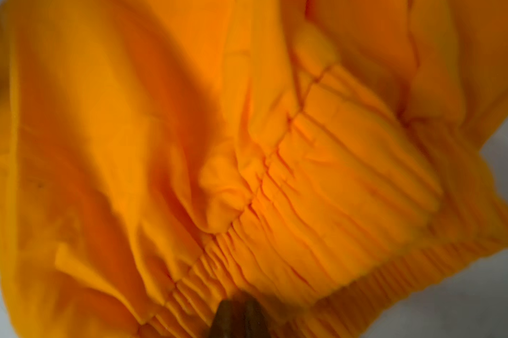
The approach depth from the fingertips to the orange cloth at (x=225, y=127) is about 4.4cm.
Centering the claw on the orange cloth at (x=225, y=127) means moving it 0.4cm left and 5.6cm up.
